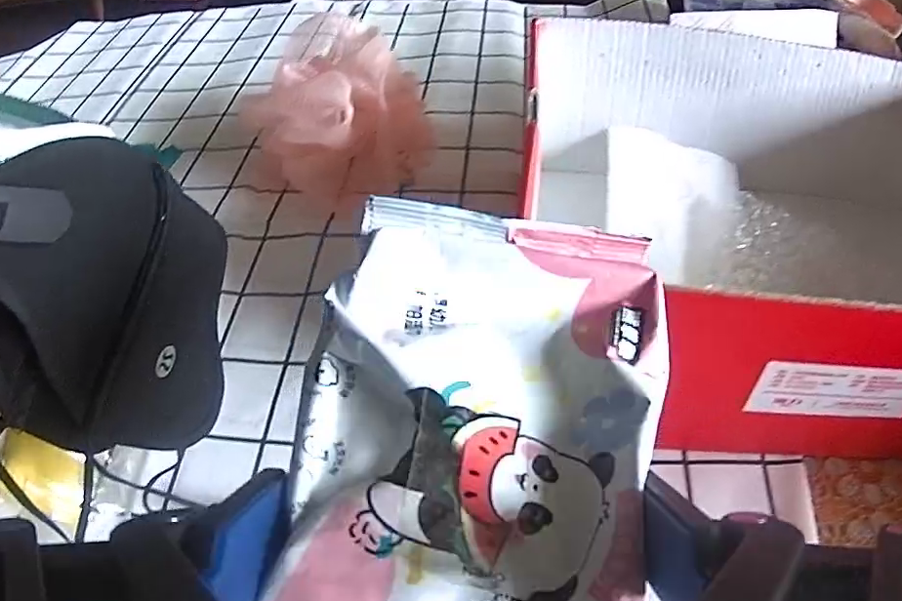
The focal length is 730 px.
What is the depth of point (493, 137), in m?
0.472
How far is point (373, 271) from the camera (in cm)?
16.8
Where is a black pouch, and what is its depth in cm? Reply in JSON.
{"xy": [89, 332], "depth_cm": 19.9}
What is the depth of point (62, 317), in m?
0.191
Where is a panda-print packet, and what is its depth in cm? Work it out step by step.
Pixel: (479, 412)
Edge pixels: (296, 437), (640, 493)
Apparent size = √((640 - 296)² + (493 - 437)²) = 349 px
True size ≈ 7.0 cm
Distance = focal length × true size / apparent size = 730 × 7.0 / 349 = 14.6 cm
